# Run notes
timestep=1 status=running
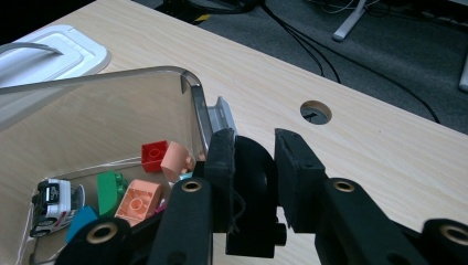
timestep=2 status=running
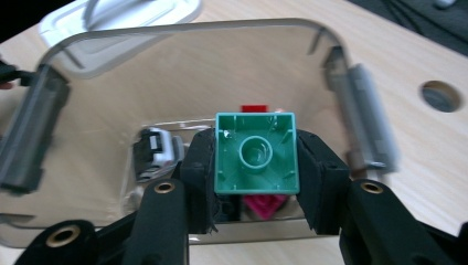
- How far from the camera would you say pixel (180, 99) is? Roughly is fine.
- 28 centimeters
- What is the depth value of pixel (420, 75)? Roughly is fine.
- 32 centimeters
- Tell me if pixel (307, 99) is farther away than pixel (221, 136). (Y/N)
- Y
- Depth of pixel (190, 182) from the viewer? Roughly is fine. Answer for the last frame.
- 7 centimeters
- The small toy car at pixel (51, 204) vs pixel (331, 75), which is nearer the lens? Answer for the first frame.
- The small toy car at pixel (51, 204)
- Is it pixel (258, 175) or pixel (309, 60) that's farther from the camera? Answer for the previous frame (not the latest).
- Pixel (309, 60)
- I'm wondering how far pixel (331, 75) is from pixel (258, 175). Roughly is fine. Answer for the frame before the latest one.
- 143 centimeters
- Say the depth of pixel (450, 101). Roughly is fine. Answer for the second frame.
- 31 centimeters
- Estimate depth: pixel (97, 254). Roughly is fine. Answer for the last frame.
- 6 centimeters
